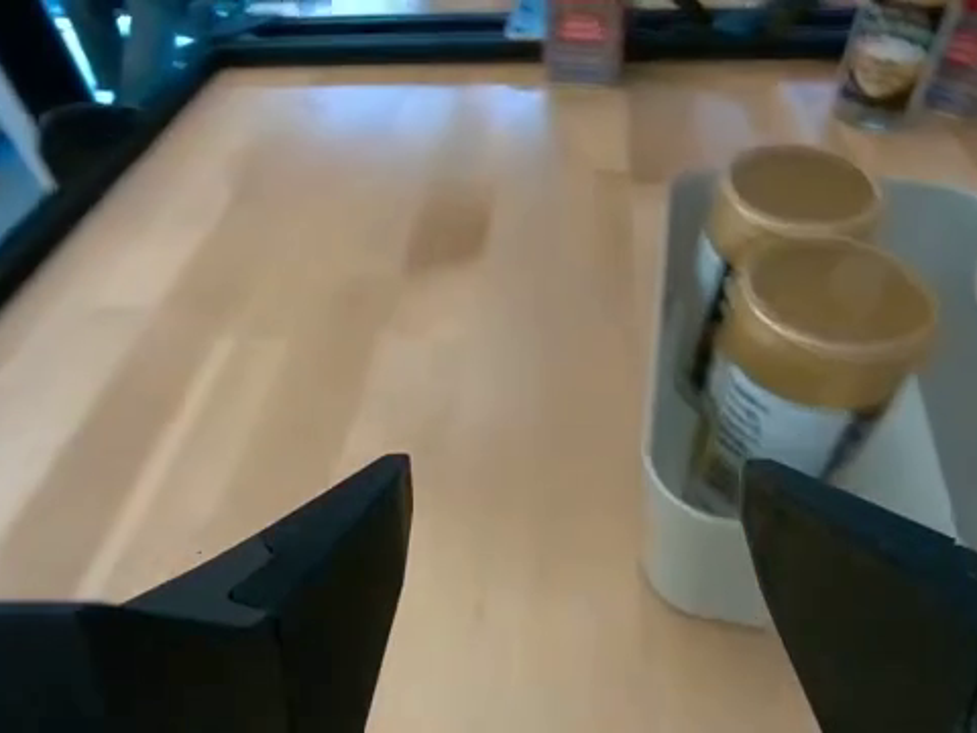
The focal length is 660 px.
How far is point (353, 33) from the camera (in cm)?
64.2
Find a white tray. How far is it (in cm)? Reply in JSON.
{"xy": [949, 467], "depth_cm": 27.9}
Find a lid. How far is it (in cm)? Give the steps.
Pixel: (794, 184)
Opposite edges: (727, 185), (876, 185)
Span in pixels = 876 - 727 = 149 px
Physical span ≈ 5.4 cm
Depth = focal length · physical span / span in pixels = 660 · 5.4 / 149 = 23.9 cm
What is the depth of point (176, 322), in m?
0.385
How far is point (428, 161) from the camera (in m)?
0.490
